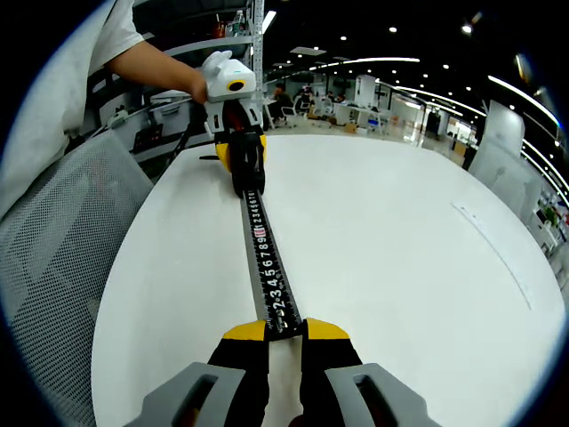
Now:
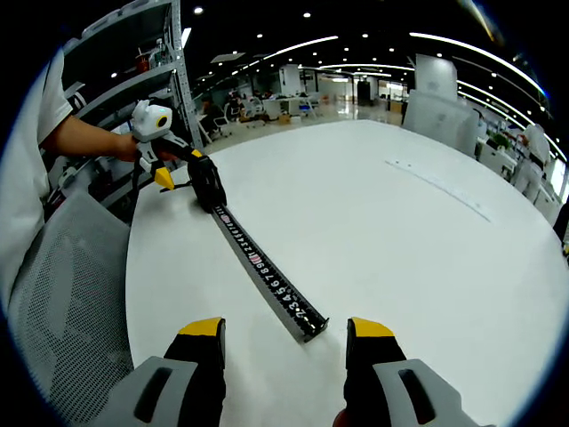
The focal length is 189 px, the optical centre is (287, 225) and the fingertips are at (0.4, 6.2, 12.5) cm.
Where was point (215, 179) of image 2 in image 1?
[257, 159]
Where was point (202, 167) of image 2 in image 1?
[245, 141]
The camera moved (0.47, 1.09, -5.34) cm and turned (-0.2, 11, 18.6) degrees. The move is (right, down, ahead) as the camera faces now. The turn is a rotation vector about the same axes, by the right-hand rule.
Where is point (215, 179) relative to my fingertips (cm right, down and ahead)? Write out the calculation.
Same point in image 1: (257, 159)
Lens distortion: too large to triangulate
Depth by eye: about 28.9 cm
Right of the camera: about -11.9 cm
Down from the camera: about -7.6 cm
From the fingertips = (right, down, depth) - fingertips = (-11.9, -7.6, 28.9) - (0.4, 6.2, 12.5) = (-12.3, -13.8, 16.4) cm
Between the fingers? no
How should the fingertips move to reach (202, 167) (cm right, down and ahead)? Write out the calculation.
Same point in image 1: (245, 141)
Lens distortion: too large to triangulate
Depth by eye: about 28.4 cm
Right of the camera: about -14.3 cm
Down from the camera: about -9.7 cm
From the fingertips = (right, down, depth) - fingertips = (-14.3, -9.7, 28.4) - (0.4, 6.2, 12.5) = (-14.7, -15.9, 15.9) cm
Between the fingers? no
